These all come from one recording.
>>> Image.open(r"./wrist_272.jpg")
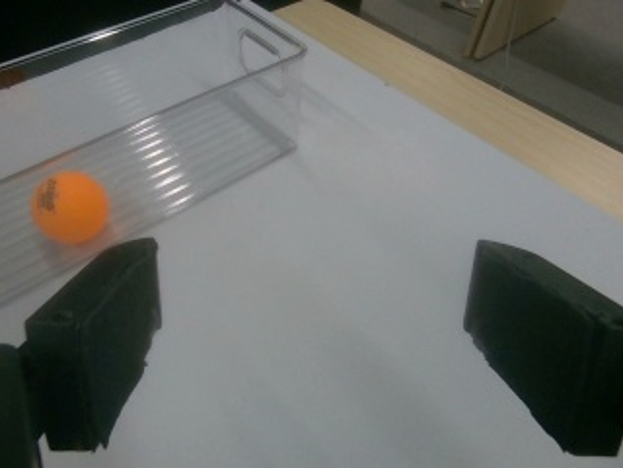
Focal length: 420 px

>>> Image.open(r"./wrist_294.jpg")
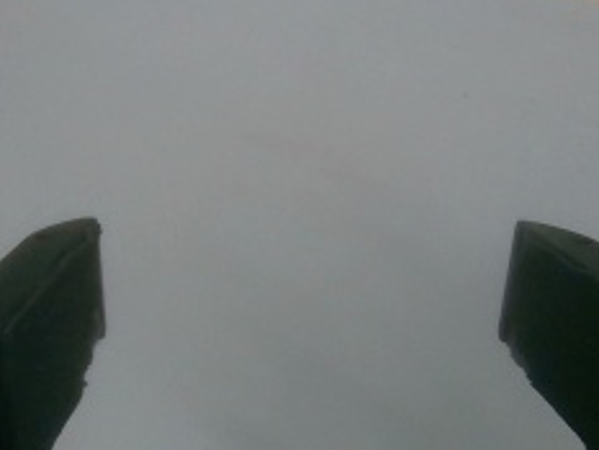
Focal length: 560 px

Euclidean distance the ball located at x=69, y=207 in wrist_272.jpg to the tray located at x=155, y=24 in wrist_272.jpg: 14 cm
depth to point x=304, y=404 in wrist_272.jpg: 20 cm
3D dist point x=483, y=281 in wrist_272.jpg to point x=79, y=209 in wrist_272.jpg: 20 cm
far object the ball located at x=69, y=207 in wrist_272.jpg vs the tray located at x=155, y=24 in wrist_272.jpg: the tray
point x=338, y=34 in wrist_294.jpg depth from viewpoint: 31 cm
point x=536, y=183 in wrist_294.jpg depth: 25 cm
